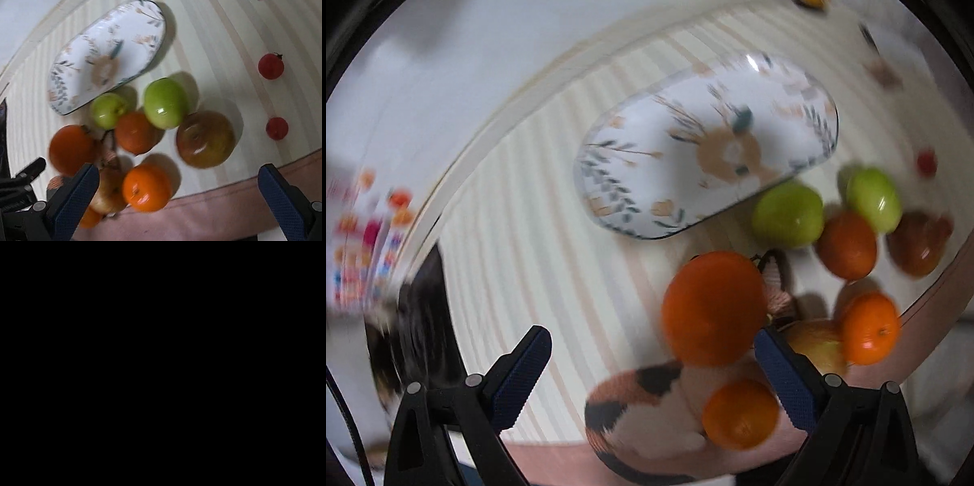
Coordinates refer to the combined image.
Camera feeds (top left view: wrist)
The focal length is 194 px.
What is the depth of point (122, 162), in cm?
27.5
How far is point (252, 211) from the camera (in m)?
0.201
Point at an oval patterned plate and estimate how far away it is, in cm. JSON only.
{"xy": [110, 53], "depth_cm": 31.2}
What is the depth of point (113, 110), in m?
0.240
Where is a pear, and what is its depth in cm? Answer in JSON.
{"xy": [109, 191], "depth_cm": 21.9}
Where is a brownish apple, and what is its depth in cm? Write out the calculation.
Location: (205, 139)
Edge pixels: (176, 145), (234, 133)
Size in the image = √((234 - 176)² + (145 - 133)²) = 59 px
Actual size ≈ 6.2 cm
Distance from the camera = focal length · actual size / size in the image = 194 · 6.2 / 59 = 20.4 cm
